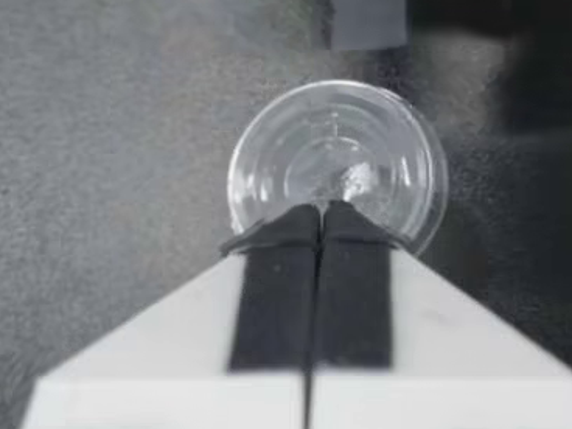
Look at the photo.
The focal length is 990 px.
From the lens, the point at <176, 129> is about 9.9 inches away.
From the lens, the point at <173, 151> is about 9.9 inches away.
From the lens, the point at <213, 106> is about 9.9 inches away.
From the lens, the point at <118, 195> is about 9.9 inches away.
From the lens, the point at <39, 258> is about 10.0 inches away.
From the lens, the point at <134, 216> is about 9.8 inches away.
